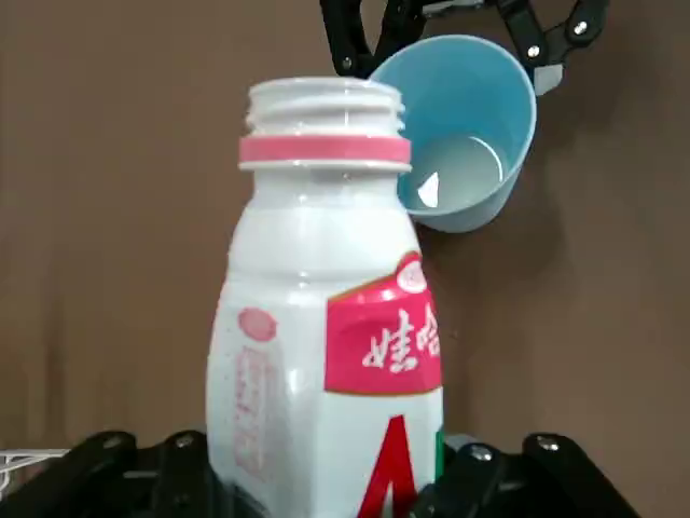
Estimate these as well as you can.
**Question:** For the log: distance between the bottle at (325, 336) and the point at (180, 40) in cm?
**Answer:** 35.5

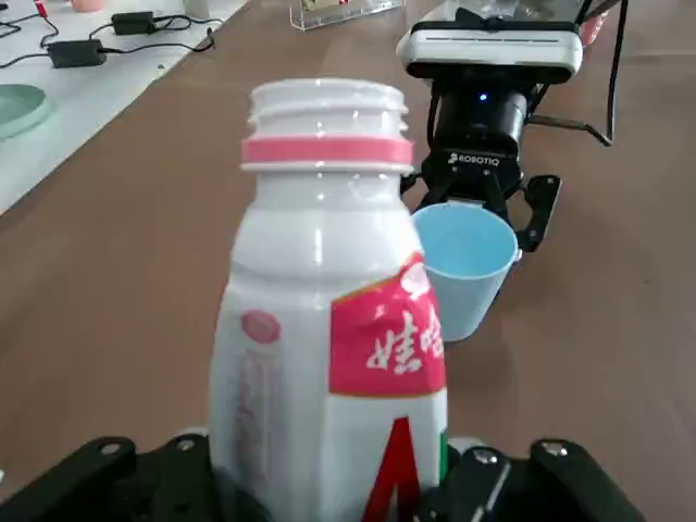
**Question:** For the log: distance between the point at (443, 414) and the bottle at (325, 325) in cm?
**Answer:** 3.6

